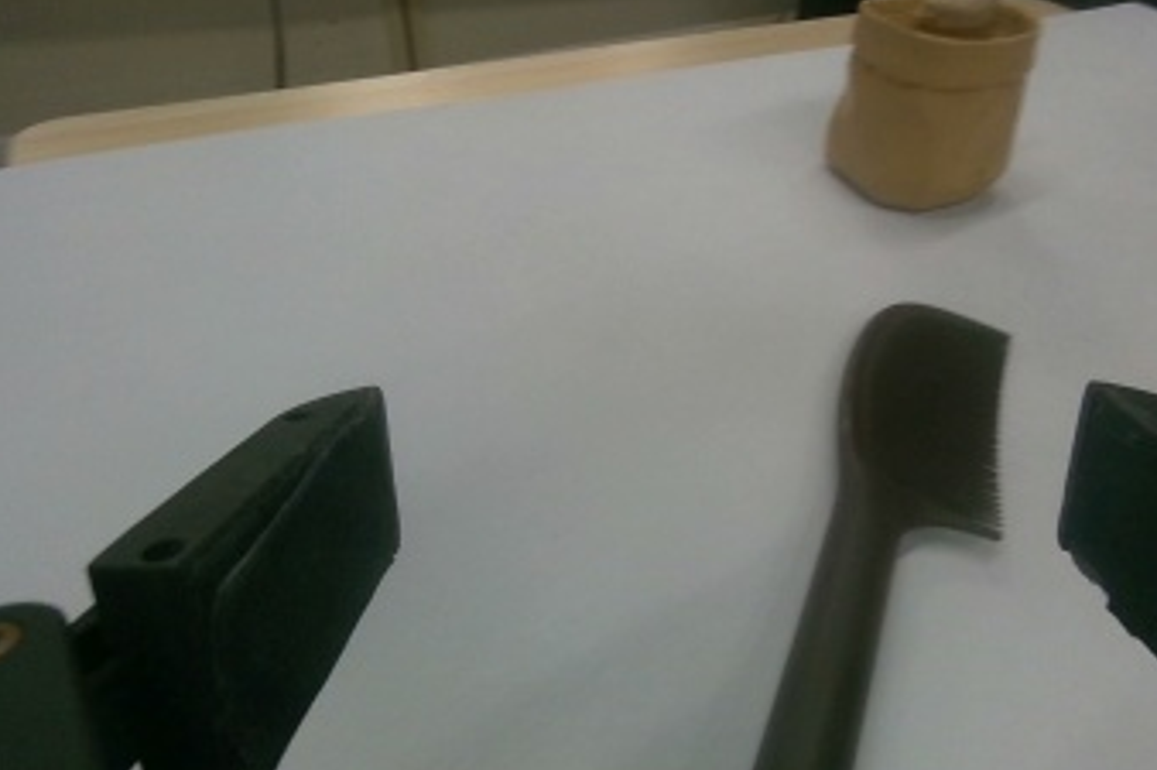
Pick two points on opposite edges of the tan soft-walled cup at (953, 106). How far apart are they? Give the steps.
Real size: about 7.3 cm
Opposite edges: (851, 81), (1014, 121)
Apparent size = sqrt((1014 - 851)^2 + (121 - 81)^2) = 168 px
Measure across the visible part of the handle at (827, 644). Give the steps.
Real size: about 1.9 cm
Opposite edges: (794, 634), (873, 659)
Apparent size = sqrt((873 - 794)^2 + (659 - 634)^2) = 83 px
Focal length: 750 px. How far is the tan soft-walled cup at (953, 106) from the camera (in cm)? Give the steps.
Distance = focal length * real size / apparent size = 750 * 7.3 / 168 = 32.6 cm
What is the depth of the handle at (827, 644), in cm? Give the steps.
Distance = focal length * real size / apparent size = 750 * 1.9 / 83 = 17.2 cm
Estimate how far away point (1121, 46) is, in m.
0.540
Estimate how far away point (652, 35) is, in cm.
166.1
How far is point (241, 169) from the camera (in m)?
0.323
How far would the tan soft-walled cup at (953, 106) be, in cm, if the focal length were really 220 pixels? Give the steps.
Distance = focal length * real size / apparent size = 220 * 7.3 / 168 = 9.6 cm
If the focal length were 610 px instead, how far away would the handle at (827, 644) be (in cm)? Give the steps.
Distance = focal length * real size / apparent size = 610 * 1.9 / 83 = 14.0 cm
